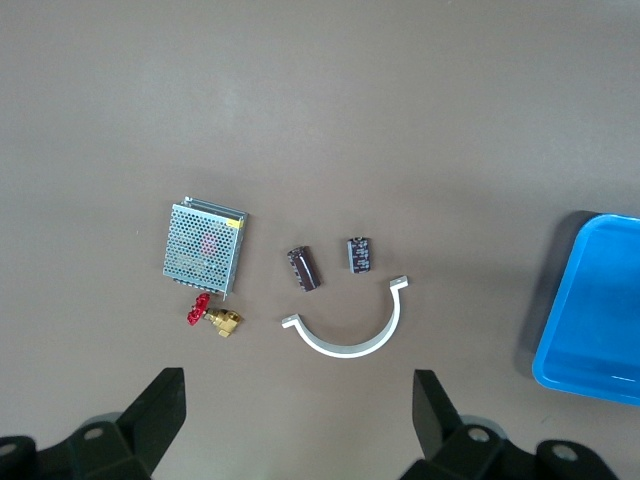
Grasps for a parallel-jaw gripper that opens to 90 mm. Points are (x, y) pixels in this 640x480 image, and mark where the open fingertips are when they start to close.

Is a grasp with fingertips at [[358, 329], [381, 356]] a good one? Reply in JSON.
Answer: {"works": true}

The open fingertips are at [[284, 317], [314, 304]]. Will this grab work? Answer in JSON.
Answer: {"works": false, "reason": "off_balance"}

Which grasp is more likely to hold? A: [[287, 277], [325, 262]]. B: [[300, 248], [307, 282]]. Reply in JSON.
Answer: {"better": "A", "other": "too_narrow"}

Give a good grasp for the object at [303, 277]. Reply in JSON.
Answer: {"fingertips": [[291, 272], [319, 261]]}

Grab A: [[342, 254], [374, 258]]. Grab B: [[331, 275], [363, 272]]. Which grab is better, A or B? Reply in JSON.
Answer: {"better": "A", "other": "finger_hits_object"}

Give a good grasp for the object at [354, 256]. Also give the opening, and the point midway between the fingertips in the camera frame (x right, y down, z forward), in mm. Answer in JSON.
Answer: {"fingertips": [[341, 254], [374, 252]], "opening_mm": 48, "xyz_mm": [51, 13, 568]}

